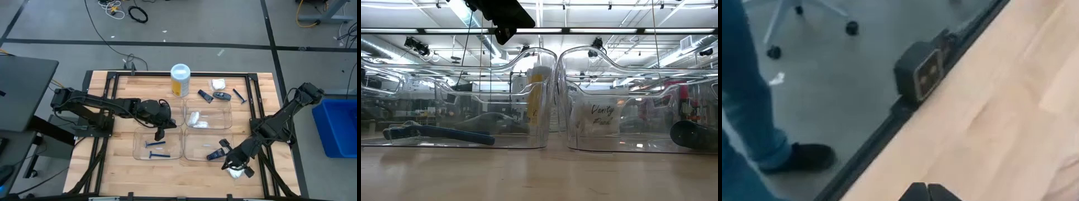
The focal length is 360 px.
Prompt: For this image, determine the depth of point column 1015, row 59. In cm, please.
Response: 41.5

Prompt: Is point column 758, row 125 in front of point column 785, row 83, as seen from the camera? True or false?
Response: true

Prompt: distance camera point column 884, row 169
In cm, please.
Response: 33.6

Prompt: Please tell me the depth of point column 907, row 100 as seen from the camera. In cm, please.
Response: 38.0

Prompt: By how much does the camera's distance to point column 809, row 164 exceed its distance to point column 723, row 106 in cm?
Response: 25.9

